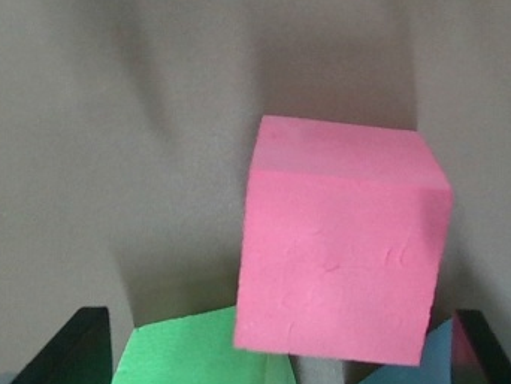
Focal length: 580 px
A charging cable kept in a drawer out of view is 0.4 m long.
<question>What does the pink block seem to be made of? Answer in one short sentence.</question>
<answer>It seems to be made of foam.</answer>
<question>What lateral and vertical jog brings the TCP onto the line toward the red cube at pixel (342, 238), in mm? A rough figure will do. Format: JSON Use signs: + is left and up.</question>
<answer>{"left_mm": -18, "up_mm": 29}</answer>
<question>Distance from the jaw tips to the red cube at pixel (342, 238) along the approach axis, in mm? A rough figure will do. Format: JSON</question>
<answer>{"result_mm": 6}</answer>
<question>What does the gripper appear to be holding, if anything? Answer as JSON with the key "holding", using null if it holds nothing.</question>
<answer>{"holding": null}</answer>
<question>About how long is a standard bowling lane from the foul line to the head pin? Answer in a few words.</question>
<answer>About 18 metres (60 feet)</answer>
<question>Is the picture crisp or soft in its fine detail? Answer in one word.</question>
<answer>Soft</answer>
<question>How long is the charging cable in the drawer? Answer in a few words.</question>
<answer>0.4 m</answer>
